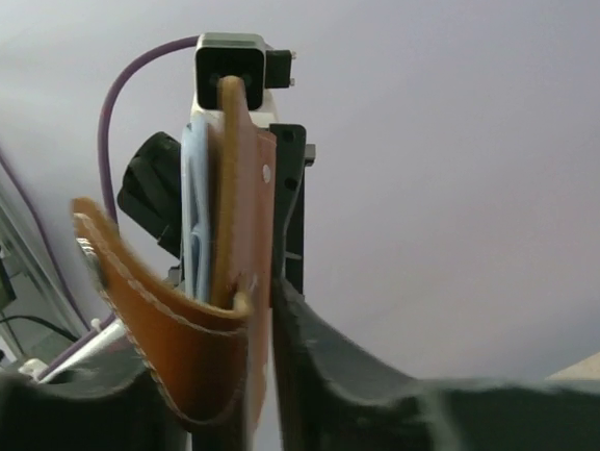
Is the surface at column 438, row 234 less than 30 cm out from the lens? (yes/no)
No
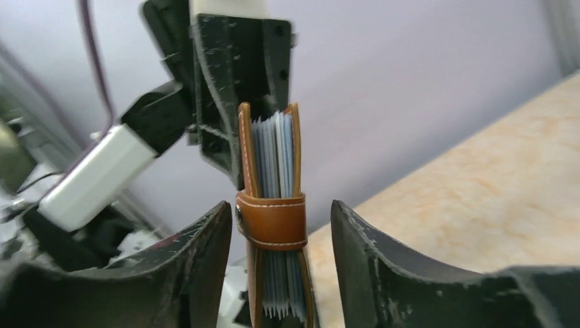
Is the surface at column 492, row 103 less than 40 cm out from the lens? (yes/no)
No
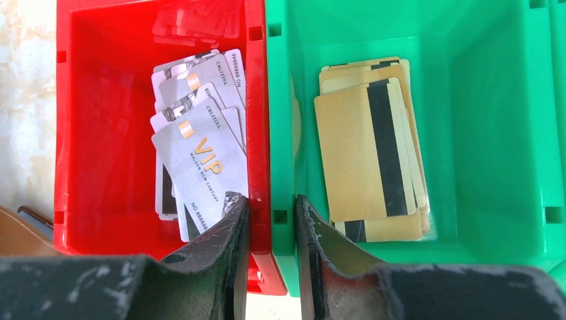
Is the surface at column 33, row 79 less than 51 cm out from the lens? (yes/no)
Yes
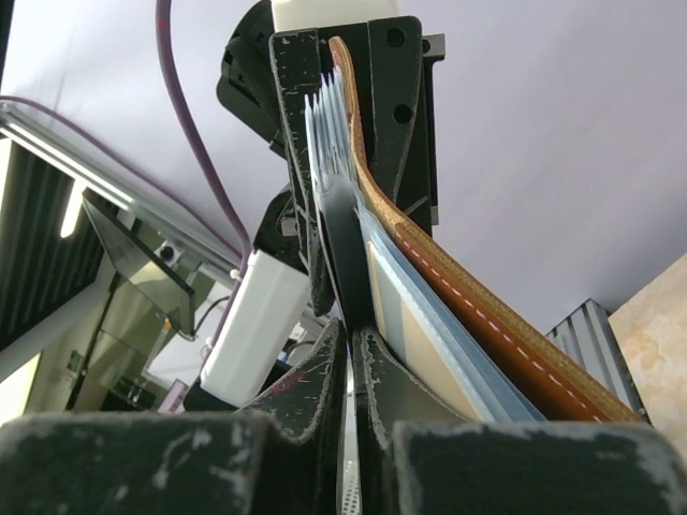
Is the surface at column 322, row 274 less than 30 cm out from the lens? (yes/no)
Yes
